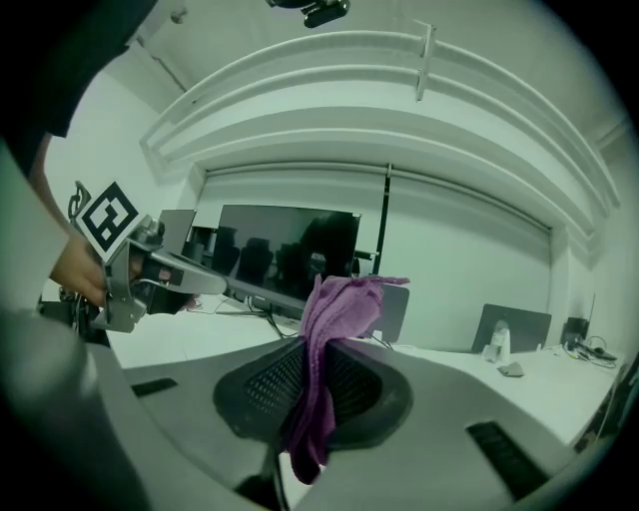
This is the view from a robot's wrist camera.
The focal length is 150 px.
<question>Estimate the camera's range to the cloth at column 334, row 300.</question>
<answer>The camera sees the cloth at column 334, row 300 at a depth of 11.0 cm.</answer>
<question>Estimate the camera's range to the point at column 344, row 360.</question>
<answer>The camera sees the point at column 344, row 360 at a depth of 7.9 cm.</answer>
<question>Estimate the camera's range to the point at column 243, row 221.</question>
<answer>The camera sees the point at column 243, row 221 at a depth of 57.2 cm.</answer>
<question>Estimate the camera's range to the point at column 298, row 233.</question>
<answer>The camera sees the point at column 298, row 233 at a depth of 51.1 cm.</answer>
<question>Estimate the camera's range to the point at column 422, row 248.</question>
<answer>The camera sees the point at column 422, row 248 at a depth of 79.3 cm.</answer>
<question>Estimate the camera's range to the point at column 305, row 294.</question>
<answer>The camera sees the point at column 305, row 294 at a depth of 49.6 cm.</answer>
